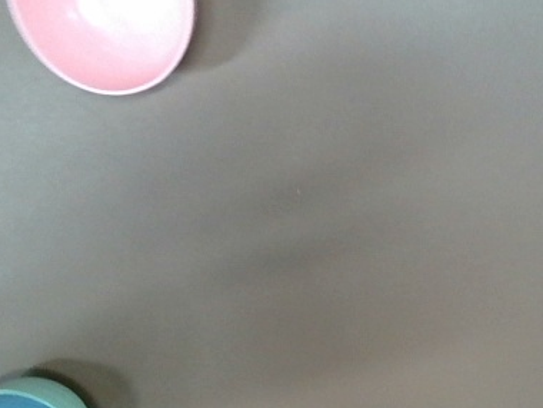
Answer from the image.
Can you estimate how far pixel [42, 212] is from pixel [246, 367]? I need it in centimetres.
Looks like 24.9 cm.

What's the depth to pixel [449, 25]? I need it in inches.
Roughly 16.4 in from the viewpoint.

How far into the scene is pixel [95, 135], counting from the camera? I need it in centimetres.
About 51.4 cm from the camera.

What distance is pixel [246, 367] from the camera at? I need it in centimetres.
I'd estimate 57.2 cm.

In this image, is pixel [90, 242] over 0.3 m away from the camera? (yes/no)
Yes.

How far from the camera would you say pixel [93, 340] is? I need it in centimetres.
60.0 cm, roughly.

